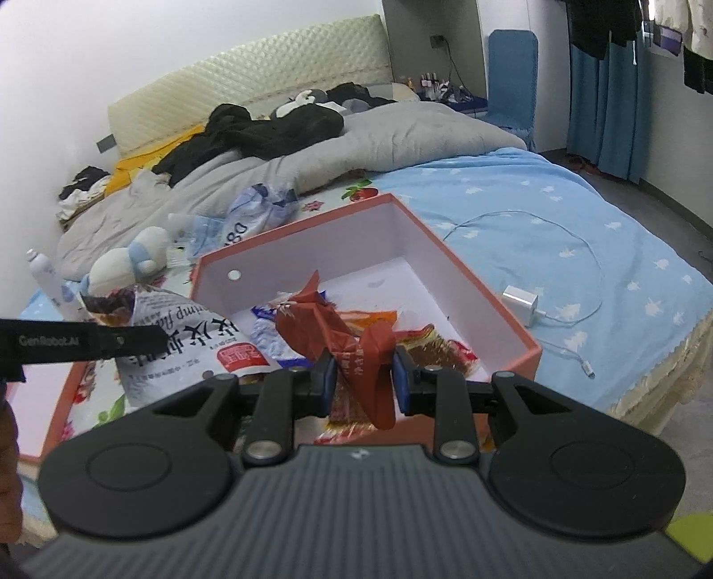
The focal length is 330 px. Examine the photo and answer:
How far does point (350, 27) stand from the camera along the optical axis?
157.5 cm

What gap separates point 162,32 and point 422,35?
1.654m

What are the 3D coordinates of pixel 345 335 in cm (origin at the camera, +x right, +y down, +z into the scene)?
(-0.7, 2.6, 14.4)

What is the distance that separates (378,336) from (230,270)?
395 millimetres

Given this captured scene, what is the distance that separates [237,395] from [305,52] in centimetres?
206.3

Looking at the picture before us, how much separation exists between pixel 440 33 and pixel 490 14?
0.463 metres

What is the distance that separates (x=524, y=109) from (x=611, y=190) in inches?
33.03

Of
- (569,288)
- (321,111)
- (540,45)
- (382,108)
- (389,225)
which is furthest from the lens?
(540,45)

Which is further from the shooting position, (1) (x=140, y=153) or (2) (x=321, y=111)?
(1) (x=140, y=153)

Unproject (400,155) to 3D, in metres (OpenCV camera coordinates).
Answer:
(0.096, -0.303, 0.791)

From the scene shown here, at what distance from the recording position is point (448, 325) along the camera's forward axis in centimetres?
40.5

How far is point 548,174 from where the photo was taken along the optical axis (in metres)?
0.689

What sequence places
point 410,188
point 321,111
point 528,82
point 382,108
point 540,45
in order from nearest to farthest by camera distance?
point 410,188
point 321,111
point 382,108
point 528,82
point 540,45

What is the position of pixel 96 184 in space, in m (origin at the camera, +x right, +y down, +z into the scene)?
(-1.715, -0.590, 1.557)

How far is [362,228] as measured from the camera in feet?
1.629

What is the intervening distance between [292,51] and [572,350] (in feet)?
6.582

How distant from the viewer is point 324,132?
919 millimetres

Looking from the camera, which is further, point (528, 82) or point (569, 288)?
point (528, 82)

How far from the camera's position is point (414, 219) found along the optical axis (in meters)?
0.415

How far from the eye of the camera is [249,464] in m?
0.052

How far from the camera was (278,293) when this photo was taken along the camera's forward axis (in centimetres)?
51.6

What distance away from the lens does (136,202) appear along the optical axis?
94.7 cm

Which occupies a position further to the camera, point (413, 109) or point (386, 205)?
point (413, 109)
